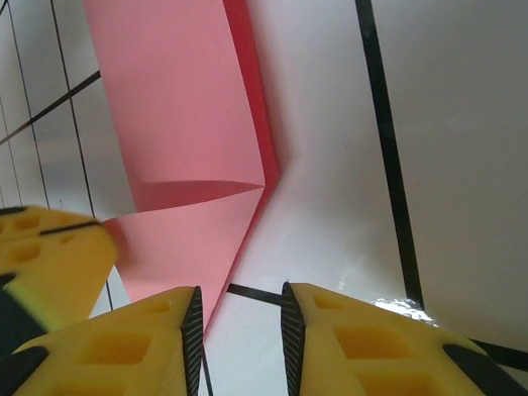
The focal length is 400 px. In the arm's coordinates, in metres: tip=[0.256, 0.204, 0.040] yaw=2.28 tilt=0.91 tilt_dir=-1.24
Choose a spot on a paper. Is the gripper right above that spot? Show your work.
Paper: pixel (166, 7)
Going straight down, the gripper lands at: (322, 267)
Offset right in the image ≈ -0.064 m
Offset up in the image ≈ 0.080 m
Image right, in the arm's axes = (cos(yaw), sin(yaw)) = (cos(2.28), sin(2.28)) = (-0.651, 0.759)
Image up, in the arm's axes = (-sin(yaw), cos(yaw)) = (-0.759, -0.651)
Move = offset right * image right + offset up * image up = -0.064 * (-0.651, 0.759) + 0.080 * (-0.759, -0.651) = (-0.019, -0.101) m
Goal = tip + move = (0.256, 0.204) + (-0.019, -0.101) = (0.237, 0.103) m
Distance to move = sqrt((-0.019)^2 + (-0.101)^2) = 0.103 m
Lined up (within 0.02 m)? 0.103 >= 0.02, so no
